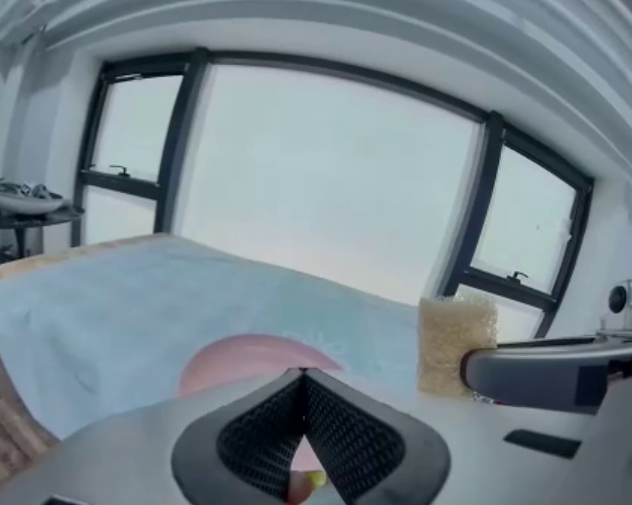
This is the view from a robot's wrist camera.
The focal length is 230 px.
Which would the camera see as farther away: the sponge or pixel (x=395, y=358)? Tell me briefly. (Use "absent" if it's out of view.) Looks like pixel (x=395, y=358).
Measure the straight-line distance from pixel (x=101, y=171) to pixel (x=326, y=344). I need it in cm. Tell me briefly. Looks like 192.2 cm.
